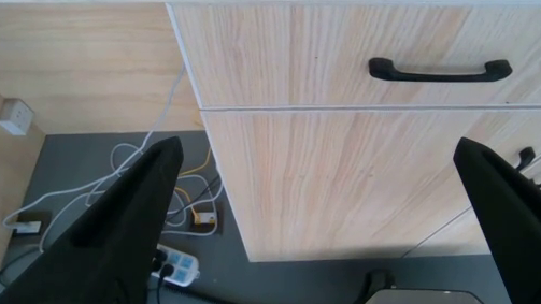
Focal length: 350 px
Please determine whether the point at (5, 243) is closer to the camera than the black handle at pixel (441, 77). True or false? False.
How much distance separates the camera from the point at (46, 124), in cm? 116.6 centimetres.
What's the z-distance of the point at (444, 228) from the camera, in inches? 29.6 inches.
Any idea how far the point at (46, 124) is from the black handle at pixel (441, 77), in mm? 1201 millimetres.
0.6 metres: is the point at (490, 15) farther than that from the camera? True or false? False.
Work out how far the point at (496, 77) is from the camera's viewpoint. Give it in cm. 30.3 centimetres.
